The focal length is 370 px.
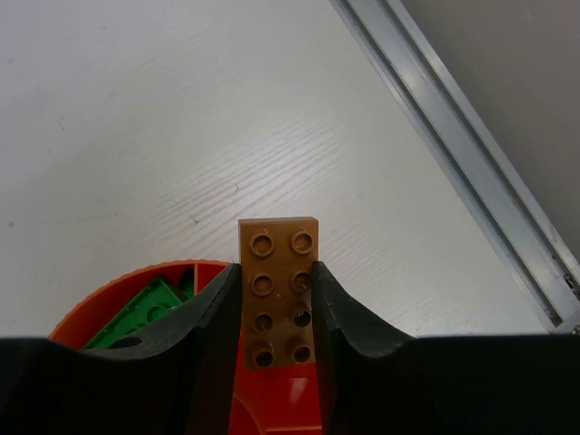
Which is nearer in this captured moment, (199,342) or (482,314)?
(199,342)

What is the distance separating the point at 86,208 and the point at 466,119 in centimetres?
30.3

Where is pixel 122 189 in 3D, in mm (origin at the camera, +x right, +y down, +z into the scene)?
(-117, -20, 258)

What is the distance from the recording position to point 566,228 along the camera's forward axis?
29.8 centimetres

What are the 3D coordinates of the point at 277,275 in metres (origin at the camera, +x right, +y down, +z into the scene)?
(-0.005, 0.023, 0.146)

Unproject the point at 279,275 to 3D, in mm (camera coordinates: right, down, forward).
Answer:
(-4, 23, 146)

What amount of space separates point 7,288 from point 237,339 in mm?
217

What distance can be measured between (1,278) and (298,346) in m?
0.22

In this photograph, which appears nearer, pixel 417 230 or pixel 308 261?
pixel 308 261

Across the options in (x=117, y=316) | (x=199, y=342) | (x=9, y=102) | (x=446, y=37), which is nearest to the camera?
(x=199, y=342)

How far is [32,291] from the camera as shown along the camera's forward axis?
0.24 metres

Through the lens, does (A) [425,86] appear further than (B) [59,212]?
Yes

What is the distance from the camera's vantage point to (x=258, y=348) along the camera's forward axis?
0.15 meters

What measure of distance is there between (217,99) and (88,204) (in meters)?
0.12

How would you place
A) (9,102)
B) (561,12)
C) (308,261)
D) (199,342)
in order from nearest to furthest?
(199,342) < (308,261) < (561,12) < (9,102)

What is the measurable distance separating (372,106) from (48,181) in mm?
240

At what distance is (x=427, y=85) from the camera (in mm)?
309

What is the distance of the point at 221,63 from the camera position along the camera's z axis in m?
0.28

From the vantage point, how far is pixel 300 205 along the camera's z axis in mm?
268

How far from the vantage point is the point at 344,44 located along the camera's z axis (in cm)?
28.7

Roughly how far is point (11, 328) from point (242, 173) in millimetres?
185

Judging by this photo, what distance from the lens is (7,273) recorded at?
24.4cm

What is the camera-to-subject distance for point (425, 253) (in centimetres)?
27.2
